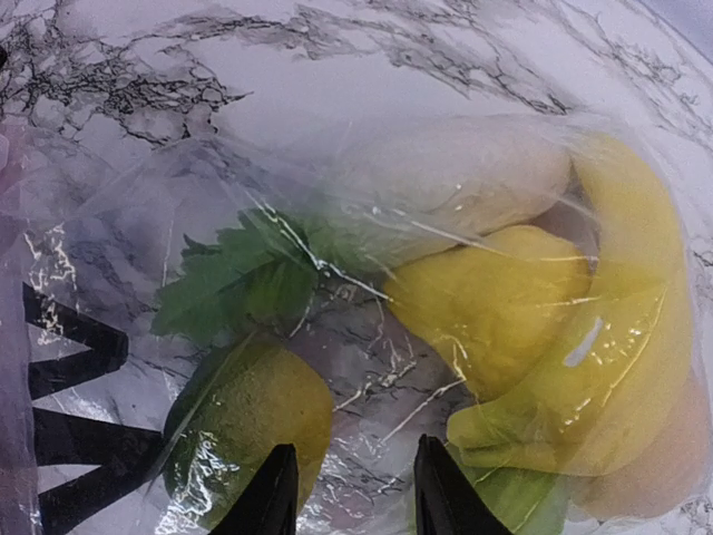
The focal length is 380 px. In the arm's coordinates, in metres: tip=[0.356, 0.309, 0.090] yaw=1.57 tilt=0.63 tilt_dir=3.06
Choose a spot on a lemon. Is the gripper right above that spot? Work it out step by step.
Lemon: pixel (488, 305)
Going straight down, the gripper lands at: (344, 403)
Offset right in the image ≈ 0.047 m
Offset up in the image ≈ 0.042 m
Image right, in the arm's axes = (cos(yaw), sin(yaw)) = (cos(1.57), sin(1.57)) = (0.001, 1.000)
Image up, in the arm's axes = (-sin(yaw), cos(yaw)) = (-1.000, 0.001)
Move = offset right * image right + offset up * image up = 0.047 * (0.001, 1.000) + 0.042 * (-1.000, 0.001) = (-0.042, 0.047) m
Target = tip + move = (0.356, 0.309) + (-0.042, 0.047) = (0.314, 0.356) m
Distance to move = sqrt((-0.042)^2 + 0.047^2) = 0.063 m
Lined up (within 0.02 m)? 0.063 >= 0.02, so no
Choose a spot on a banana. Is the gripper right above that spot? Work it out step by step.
Banana: pixel (595, 401)
Going straight down, the gripper lands at: (344, 403)
Offset right in the image ≈ 0.066 m
Offset up in the image ≈ 0.012 m
Image right, in the arm's axes = (cos(yaw), sin(yaw)) = (cos(1.57), sin(1.57)) = (0.001, 1.000)
Image up, in the arm's axes = (-sin(yaw), cos(yaw)) = (-1.000, 0.001)
Move = offset right * image right + offset up * image up = 0.066 * (0.001, 1.000) + 0.012 * (-1.000, 0.001) = (-0.012, 0.066) m
Target = tip + move = (0.356, 0.309) + (-0.012, 0.066) = (0.344, 0.375) m
Distance to move = sqrt((-0.012)^2 + 0.066^2) = 0.067 m
Lined up (within 0.02 m)? 0.067 >= 0.02, so no
